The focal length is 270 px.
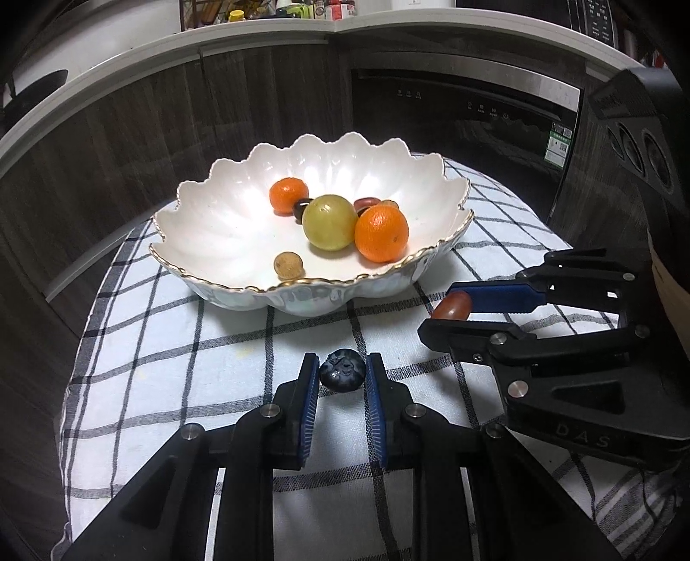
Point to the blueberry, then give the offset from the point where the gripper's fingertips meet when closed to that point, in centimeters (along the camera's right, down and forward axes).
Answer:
[342, 376], offset (0.1, 0.2, -1.7)

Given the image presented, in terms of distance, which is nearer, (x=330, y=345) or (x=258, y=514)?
(x=258, y=514)

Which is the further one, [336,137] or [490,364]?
[336,137]

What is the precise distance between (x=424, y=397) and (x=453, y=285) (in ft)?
0.225

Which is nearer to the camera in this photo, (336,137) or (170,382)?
(170,382)

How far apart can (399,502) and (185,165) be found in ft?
2.212

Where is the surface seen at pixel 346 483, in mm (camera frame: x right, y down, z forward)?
(3, 99, 113)

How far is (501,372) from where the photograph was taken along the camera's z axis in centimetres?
7.8

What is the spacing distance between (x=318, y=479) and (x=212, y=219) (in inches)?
10.23

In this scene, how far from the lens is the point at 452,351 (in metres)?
0.114

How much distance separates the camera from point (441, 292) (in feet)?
0.664

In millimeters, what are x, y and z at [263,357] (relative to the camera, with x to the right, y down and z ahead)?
(-53, 43, 171)

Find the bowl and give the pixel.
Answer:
(415, 270)

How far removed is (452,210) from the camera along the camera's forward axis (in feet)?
0.655

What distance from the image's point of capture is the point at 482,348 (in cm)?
9.7

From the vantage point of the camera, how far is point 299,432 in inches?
2.93

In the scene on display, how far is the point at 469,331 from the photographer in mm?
107

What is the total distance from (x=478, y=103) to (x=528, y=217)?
1.030ft

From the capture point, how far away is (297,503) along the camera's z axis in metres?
0.104
